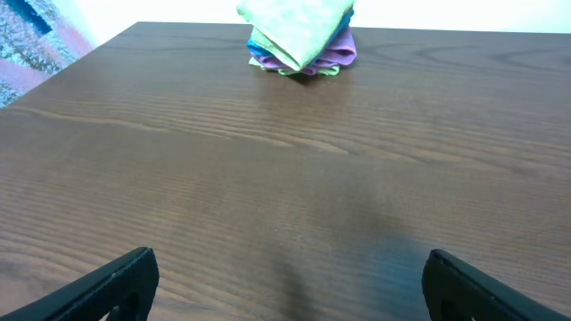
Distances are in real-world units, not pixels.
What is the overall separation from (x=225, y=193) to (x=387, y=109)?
0.742 ft

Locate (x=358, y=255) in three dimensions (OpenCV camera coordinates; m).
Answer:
(0.058, 0.077, 0.236)

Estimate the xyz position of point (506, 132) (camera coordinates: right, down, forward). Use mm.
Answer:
(247, -33, 324)

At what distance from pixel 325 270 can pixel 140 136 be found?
0.913 feet

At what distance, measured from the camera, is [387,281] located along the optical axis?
22.0cm

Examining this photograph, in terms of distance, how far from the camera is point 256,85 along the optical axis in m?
0.428

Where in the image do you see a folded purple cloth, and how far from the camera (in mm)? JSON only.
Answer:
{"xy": [344, 49], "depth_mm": 422}

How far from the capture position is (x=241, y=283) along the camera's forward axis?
22.7cm

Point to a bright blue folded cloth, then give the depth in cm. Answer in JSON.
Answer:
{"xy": [256, 47], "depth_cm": 42.3}

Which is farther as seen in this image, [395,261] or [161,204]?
[161,204]

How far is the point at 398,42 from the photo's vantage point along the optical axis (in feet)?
1.618

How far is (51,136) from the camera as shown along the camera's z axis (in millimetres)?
375

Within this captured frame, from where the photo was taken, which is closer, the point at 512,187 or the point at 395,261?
the point at 395,261

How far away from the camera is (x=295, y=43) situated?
1.193ft

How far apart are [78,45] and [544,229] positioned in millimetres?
996

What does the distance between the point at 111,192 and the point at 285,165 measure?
184mm

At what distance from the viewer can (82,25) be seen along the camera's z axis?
723mm

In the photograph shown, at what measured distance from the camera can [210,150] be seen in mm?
336

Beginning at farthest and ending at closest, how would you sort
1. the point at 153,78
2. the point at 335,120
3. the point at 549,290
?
1. the point at 153,78
2. the point at 335,120
3. the point at 549,290
